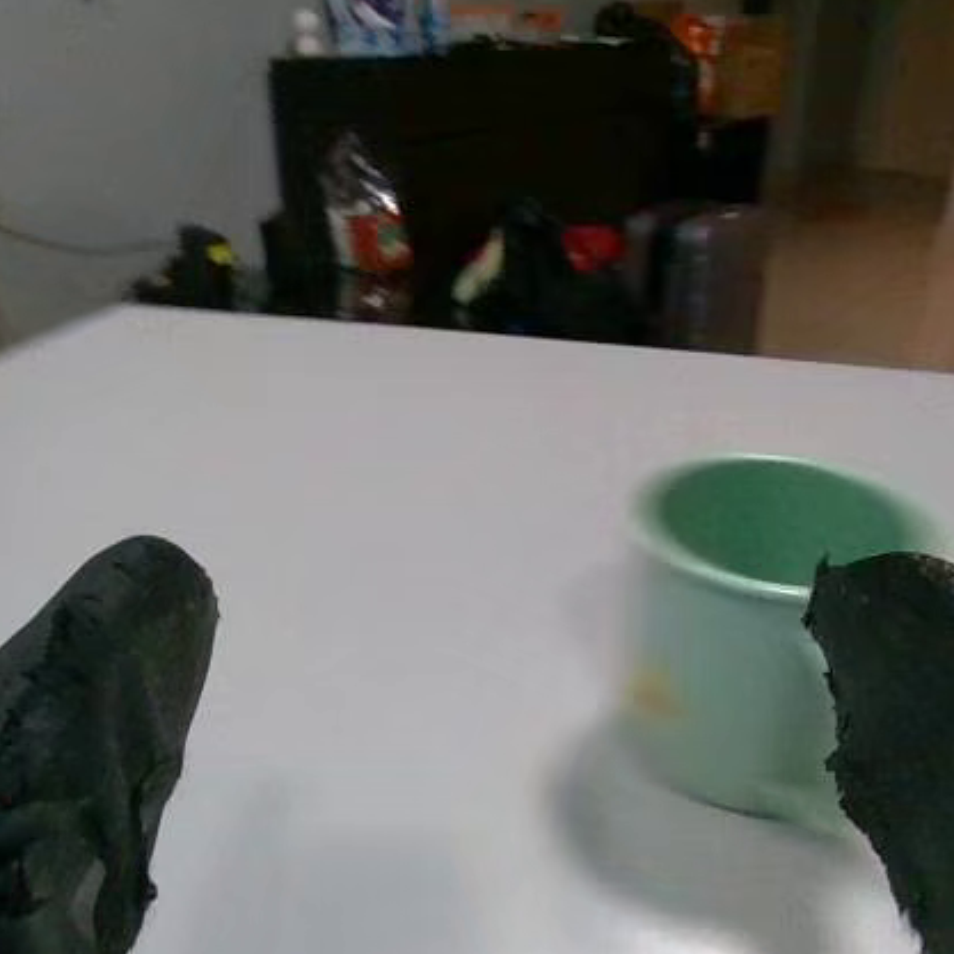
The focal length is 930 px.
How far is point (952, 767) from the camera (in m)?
0.08
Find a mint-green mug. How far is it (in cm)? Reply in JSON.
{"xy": [717, 721], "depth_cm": 25.1}
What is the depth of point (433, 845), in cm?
26.2
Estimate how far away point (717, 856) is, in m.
0.25
